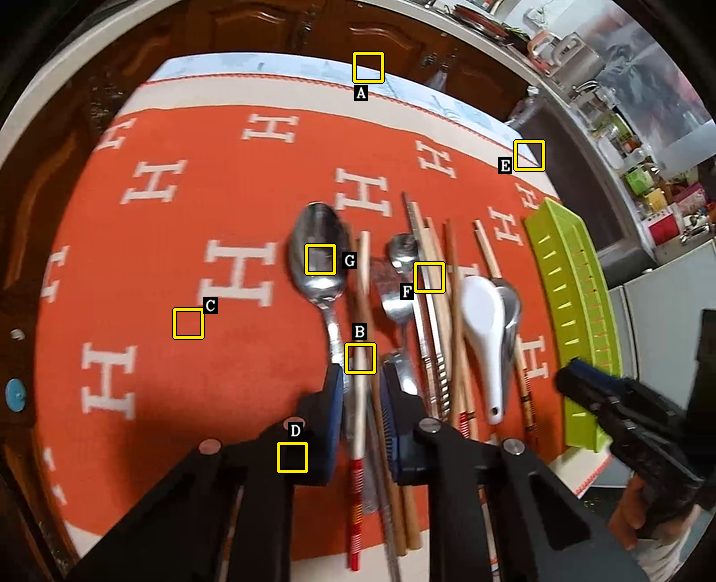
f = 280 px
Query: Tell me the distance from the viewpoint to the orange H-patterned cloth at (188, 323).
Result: 14 centimetres.
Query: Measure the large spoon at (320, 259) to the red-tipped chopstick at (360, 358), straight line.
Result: 6 centimetres.
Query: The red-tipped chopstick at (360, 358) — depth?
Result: 17 centimetres.
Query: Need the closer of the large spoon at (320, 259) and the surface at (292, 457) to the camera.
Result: The surface at (292, 457).
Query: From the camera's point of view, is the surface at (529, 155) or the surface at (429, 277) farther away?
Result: The surface at (529, 155).
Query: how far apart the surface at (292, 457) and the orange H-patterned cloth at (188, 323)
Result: 12 centimetres.
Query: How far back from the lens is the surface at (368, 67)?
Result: 58 centimetres.
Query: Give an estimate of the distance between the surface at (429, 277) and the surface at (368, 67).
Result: 76 centimetres.
